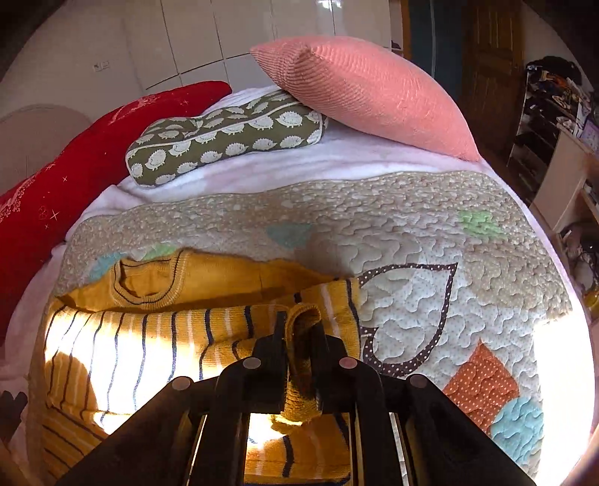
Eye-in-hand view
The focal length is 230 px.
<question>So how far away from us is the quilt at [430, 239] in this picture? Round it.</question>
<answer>By my estimate, the quilt at [430, 239] is 22cm from the camera.</answer>
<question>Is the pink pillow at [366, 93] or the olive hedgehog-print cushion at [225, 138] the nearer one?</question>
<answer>The nearer to the camera, of the pink pillow at [366, 93] and the olive hedgehog-print cushion at [225, 138], is the pink pillow.</answer>
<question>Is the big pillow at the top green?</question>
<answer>No, it's pink.</answer>
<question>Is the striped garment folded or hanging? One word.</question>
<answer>Folded</answer>
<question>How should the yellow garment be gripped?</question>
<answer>Gently, by a pinch of fabric.</answer>
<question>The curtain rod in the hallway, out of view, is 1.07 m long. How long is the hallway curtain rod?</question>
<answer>1.07 m</answer>
